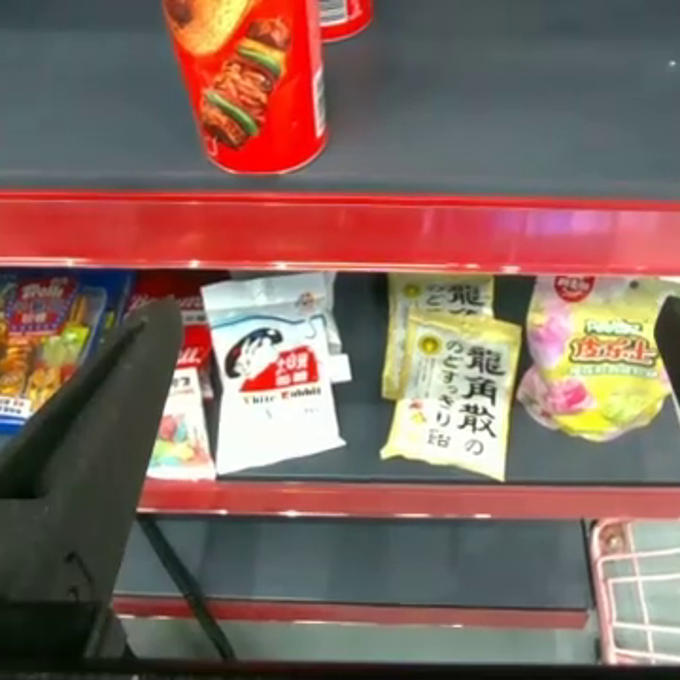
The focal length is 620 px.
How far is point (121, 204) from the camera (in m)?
0.312
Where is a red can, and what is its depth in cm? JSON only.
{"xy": [246, 40], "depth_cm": 24.8}
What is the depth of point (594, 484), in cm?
66.7
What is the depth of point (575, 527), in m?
1.043
